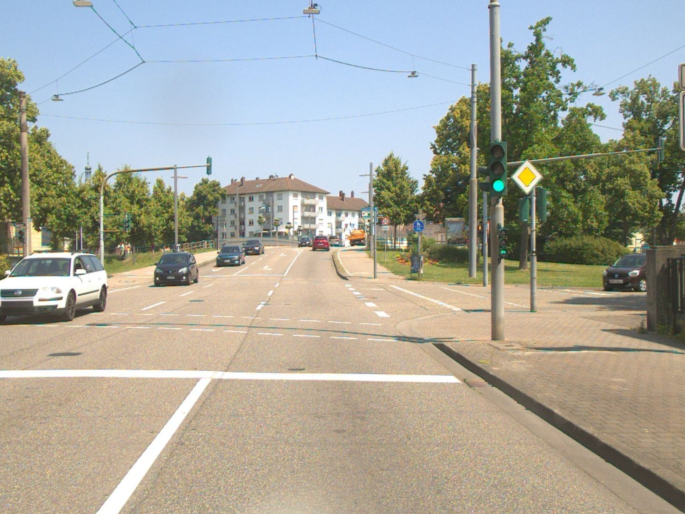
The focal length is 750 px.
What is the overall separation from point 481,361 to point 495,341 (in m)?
2.02

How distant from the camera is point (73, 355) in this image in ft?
35.2

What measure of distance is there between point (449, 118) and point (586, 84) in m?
22.0

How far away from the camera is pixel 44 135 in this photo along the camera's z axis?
47421mm

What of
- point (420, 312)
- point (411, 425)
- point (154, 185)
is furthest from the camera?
point (154, 185)

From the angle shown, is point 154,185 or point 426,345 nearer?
point 426,345

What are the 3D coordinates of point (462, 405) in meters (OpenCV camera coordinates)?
(1.23, 1.45, 7.77)

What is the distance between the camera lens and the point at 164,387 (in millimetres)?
8293

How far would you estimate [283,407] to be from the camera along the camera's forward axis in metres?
7.37

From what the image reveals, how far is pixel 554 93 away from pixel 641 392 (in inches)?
1914

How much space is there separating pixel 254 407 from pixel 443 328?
8803 millimetres

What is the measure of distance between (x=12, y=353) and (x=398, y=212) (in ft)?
208

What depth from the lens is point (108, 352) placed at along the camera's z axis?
36.4 ft

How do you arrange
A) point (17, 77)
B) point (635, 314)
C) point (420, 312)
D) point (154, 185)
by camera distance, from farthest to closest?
point (154, 185) → point (17, 77) → point (420, 312) → point (635, 314)

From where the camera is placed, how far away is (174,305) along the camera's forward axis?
21.0m

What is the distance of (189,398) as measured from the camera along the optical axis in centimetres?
772

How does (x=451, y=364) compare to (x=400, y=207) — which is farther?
(x=400, y=207)

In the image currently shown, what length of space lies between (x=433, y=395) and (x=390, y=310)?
12.1 meters

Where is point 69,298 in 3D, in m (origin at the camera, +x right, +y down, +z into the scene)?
(-6.00, 0.88, 16.32)

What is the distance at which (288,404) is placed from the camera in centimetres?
763

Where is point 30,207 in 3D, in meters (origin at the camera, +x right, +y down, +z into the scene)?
(-16.10, -2.43, 38.16)

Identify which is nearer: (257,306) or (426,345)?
(426,345)

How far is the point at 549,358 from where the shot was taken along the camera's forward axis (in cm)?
1042
